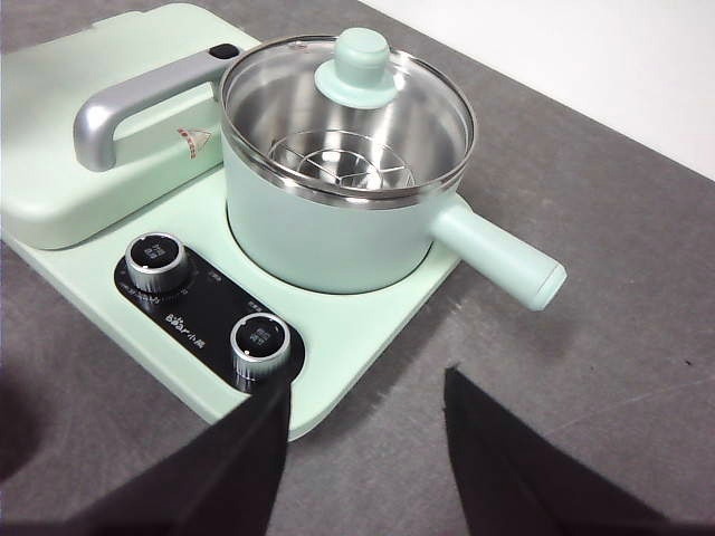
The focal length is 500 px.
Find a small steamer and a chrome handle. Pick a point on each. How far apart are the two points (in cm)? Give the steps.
Small steamer: pixel (334, 229), depth ≈ 28.3 cm
Chrome handle: pixel (124, 113), depth ≈ 30.6 cm
Offset across the image ≈ 14.7 cm
Depth offset = 30.6 − 28.3 = 2.3 cm
Straight-line distance = √(offset across the image² + depth offset²) = √(14.7² + 2.3²) = 14.9 cm
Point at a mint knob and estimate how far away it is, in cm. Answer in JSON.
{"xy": [350, 64], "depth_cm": 28.2}
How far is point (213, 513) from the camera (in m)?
0.076
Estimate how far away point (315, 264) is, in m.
0.310
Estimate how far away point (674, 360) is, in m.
0.419
